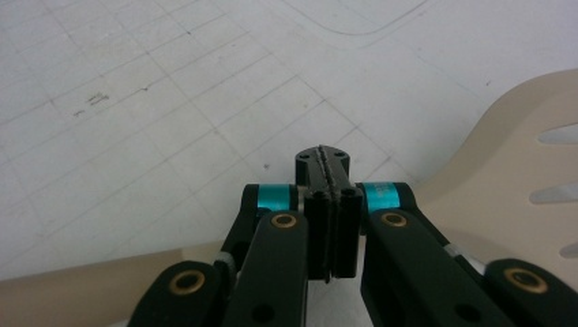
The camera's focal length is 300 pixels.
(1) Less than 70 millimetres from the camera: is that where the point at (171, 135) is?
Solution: No
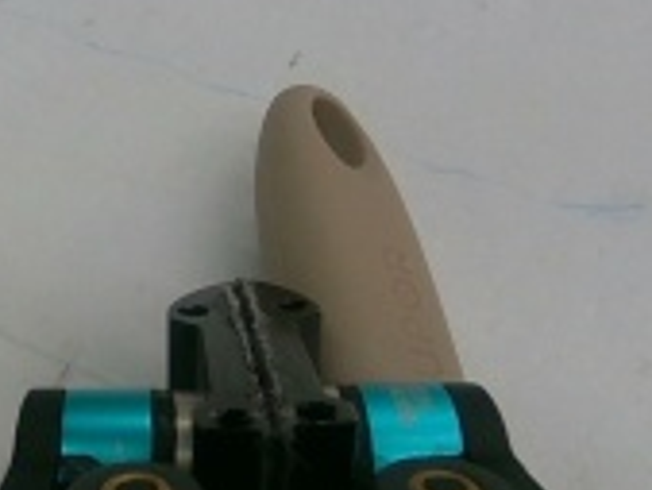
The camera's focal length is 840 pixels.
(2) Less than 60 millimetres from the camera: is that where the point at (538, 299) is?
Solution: No
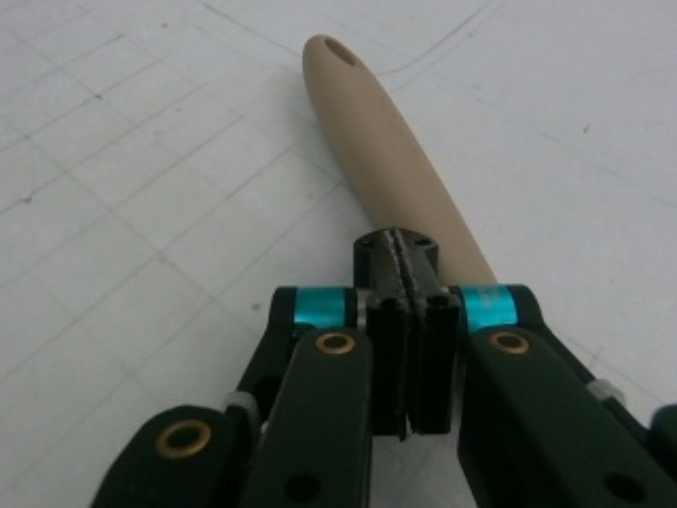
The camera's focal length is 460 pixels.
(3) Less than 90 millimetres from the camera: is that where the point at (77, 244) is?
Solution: No
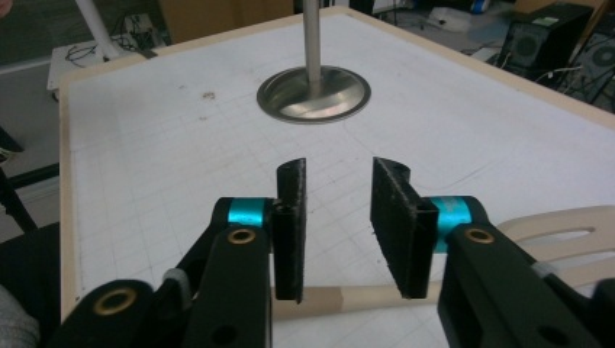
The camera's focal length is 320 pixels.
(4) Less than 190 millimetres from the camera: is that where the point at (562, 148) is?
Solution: No
